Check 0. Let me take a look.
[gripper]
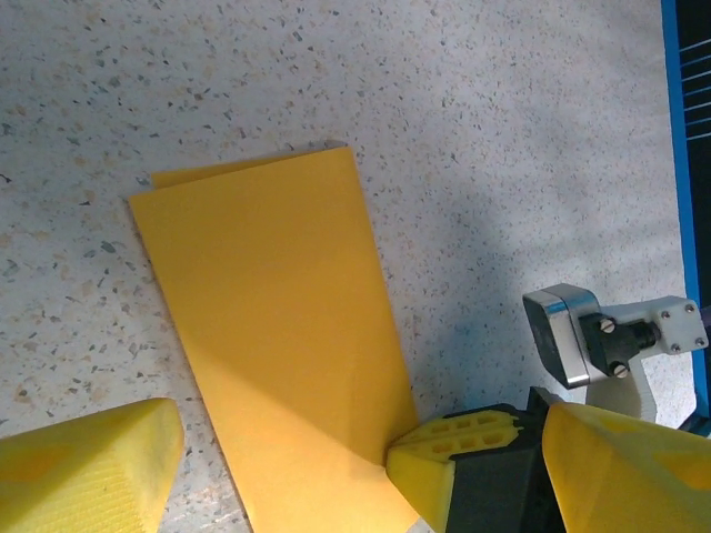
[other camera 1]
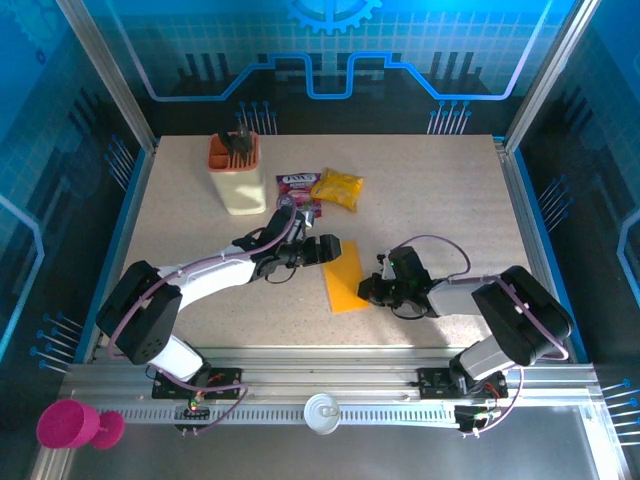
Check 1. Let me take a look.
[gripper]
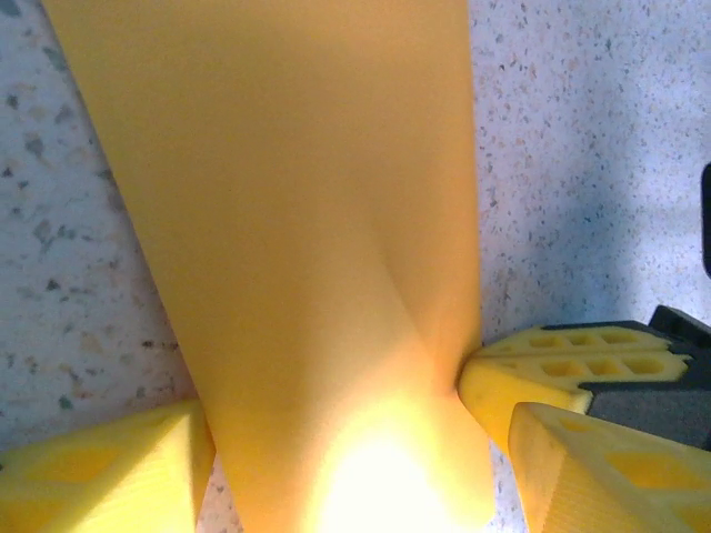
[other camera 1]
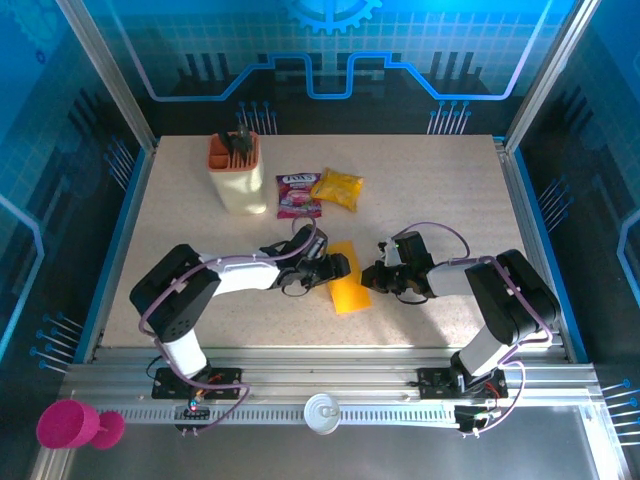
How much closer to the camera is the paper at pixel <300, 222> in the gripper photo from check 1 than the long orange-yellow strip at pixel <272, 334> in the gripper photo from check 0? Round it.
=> 8cm
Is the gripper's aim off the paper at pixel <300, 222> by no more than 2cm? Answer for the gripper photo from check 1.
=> no
